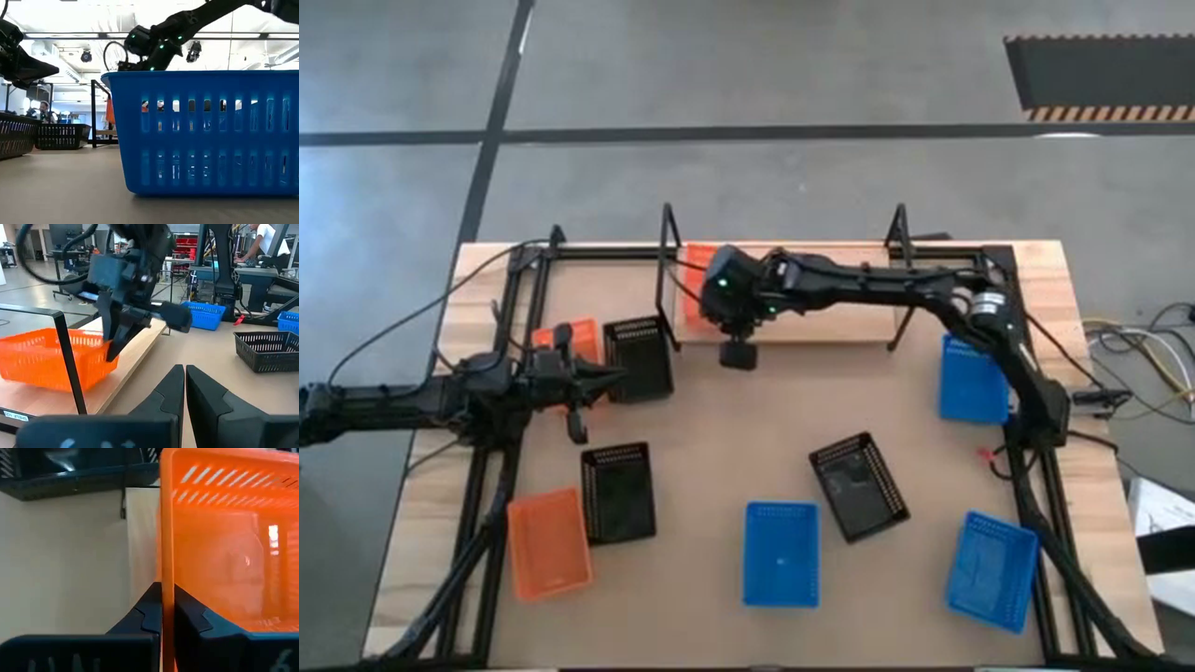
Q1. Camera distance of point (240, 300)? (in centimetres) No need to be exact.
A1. 69 centimeters

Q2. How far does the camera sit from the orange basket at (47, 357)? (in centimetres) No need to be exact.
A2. 24 centimeters

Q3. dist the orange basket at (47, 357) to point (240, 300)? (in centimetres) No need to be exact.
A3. 65 centimeters

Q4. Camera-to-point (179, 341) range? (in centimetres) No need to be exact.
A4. 52 centimeters

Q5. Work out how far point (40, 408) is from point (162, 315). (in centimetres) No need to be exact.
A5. 19 centimeters

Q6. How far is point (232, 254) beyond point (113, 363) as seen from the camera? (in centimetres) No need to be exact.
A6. 28 centimeters

